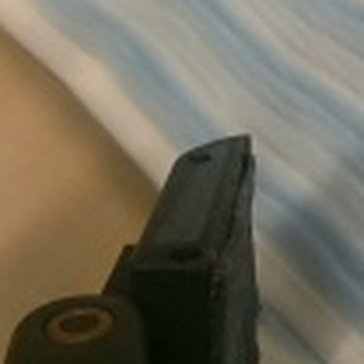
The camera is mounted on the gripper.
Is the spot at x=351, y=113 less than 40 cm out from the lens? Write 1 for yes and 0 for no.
1
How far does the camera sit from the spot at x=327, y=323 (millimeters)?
Somewhere near 149 mm.
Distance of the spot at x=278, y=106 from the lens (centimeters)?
15.7 cm, roughly.
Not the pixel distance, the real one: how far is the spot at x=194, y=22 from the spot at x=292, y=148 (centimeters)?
They're about 3.4 cm apart.
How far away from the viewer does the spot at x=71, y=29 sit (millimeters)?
About 163 mm from the camera.
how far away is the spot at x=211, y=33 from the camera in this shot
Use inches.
It's about 6.3 in away.
